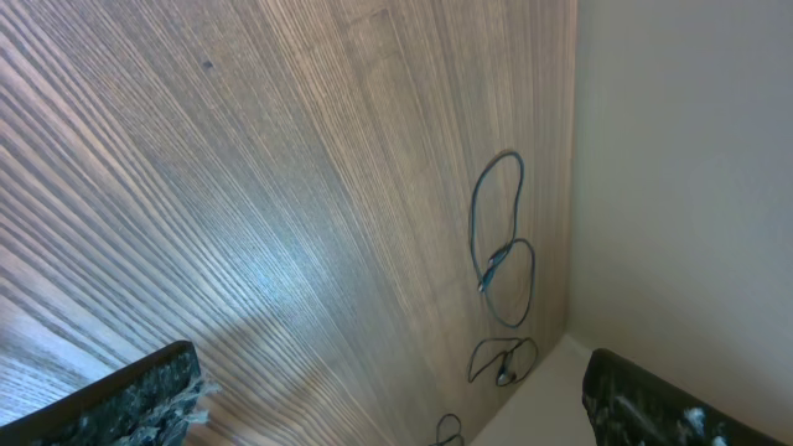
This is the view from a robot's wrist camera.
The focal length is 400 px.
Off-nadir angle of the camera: 48°
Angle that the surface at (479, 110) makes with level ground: 0°
